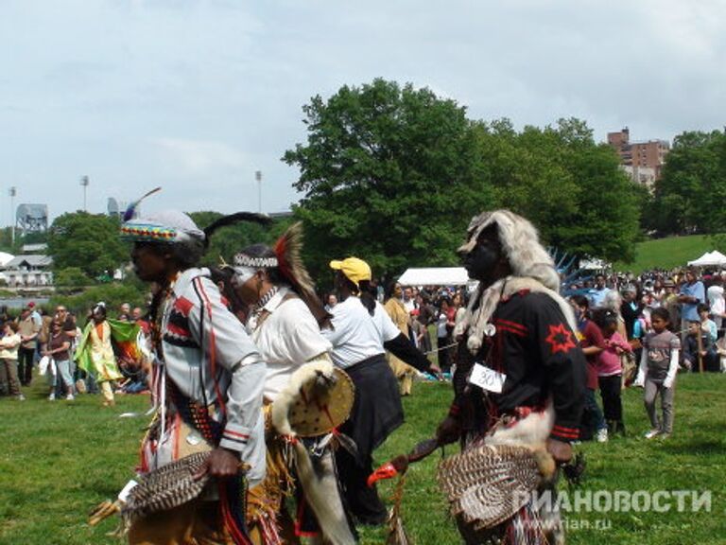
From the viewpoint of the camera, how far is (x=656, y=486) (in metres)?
8.23

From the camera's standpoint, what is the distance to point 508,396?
4.39 m

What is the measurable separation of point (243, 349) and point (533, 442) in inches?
50.7

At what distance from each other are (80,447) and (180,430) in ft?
27.7

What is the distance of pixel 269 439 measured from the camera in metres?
5.42

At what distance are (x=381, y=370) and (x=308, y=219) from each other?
48.5 metres

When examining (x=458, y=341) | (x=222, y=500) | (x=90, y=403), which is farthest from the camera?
(x=90, y=403)

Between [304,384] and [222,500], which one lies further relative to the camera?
[304,384]

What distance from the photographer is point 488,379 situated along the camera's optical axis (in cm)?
442

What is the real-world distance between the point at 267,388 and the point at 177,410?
5.18ft

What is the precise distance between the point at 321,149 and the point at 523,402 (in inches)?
2157

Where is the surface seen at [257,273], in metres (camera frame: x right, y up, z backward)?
(-0.60, -0.01, -5.88)

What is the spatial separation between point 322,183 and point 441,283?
1608 centimetres

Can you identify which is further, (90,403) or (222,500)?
(90,403)

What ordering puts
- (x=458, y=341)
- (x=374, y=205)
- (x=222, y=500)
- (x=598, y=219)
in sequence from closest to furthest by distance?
1. (x=222, y=500)
2. (x=458, y=341)
3. (x=374, y=205)
4. (x=598, y=219)

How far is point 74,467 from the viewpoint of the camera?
10.5 m

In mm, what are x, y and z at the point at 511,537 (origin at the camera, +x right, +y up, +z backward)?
(615, -1095, -4273)

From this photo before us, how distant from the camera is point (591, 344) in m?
11.5

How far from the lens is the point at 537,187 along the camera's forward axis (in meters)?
70.4

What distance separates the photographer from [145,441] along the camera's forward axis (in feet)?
13.9

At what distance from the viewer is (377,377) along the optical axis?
7.37 m

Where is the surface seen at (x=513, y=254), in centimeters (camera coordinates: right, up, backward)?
(67, 8, -458)

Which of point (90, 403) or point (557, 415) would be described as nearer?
point (557, 415)
